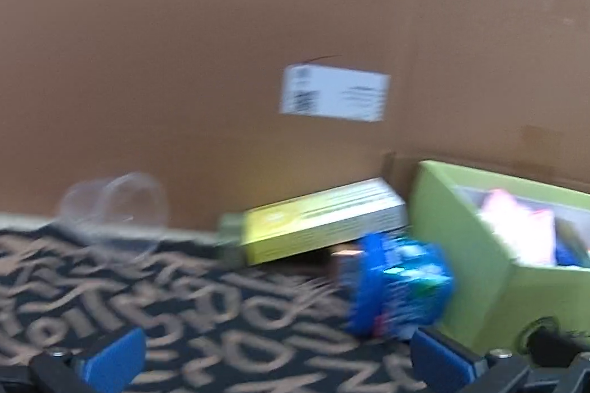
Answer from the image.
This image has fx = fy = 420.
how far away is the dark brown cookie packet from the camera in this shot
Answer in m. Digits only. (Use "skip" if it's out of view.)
skip
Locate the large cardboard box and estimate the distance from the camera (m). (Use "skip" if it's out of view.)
(219, 32), 0.29 meters
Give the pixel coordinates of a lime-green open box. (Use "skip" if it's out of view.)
(555, 306)
